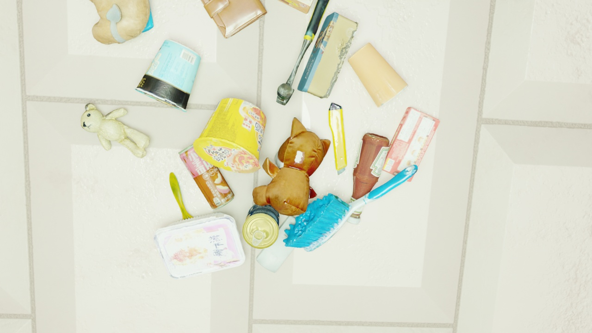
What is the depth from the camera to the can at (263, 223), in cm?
91.8
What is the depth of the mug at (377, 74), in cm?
90.2
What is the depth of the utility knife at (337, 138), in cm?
94.6
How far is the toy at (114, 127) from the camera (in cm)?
89.4
